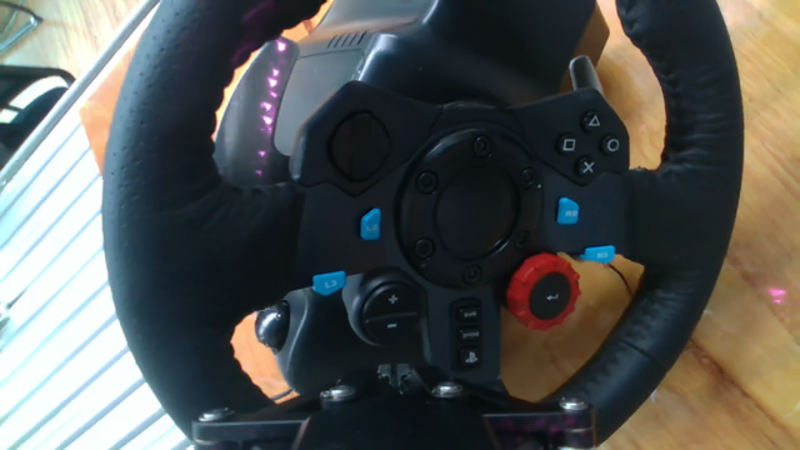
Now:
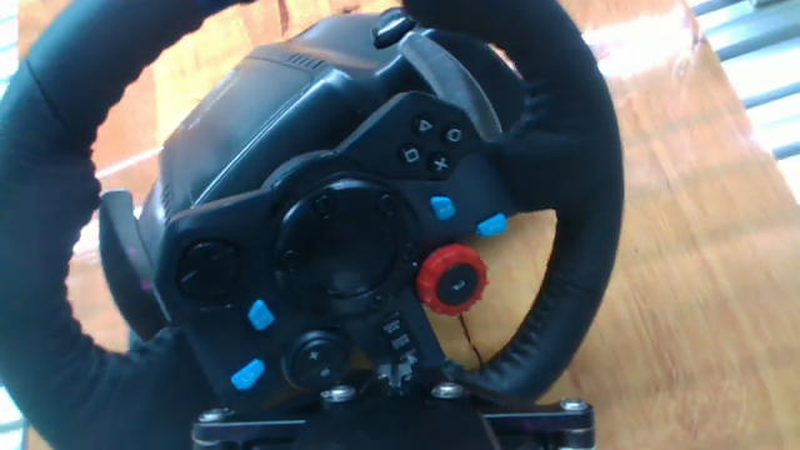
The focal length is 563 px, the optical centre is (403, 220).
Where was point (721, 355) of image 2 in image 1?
out of view
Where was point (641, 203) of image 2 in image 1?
[748, 52]
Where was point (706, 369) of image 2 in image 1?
out of view
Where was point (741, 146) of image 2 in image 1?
out of view
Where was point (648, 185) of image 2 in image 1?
[747, 32]
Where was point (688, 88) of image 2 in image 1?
out of view
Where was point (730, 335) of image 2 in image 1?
out of view
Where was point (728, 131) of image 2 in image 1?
out of view
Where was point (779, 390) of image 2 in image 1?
out of view
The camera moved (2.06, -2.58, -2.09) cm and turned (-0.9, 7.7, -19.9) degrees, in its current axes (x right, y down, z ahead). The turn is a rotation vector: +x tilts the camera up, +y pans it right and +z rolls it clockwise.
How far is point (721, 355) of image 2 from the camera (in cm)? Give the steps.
Same point in image 1: out of view, so can't triangulate
Depth by eye ≈ 34.8 cm
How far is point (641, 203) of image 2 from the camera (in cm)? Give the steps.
Same point in image 1: (748, 52)
Lens distortion: small
Without the rotation = (748, 52) rotated by (0.9, -7.7, 19.9) degrees = (688, 162)
Disparity in x = 688 - 641 = 47 px
Pixels from centre = 688 - 403 = 285 px
Depth = (focal length · move right - pixels from centre · move ahead) / disparity = (563 · 2.06 - 285 · (-2.09)) / 47 = (1159.78 - (-595.65)) / 47 = 1755.43 / 47 = 37.3 cm
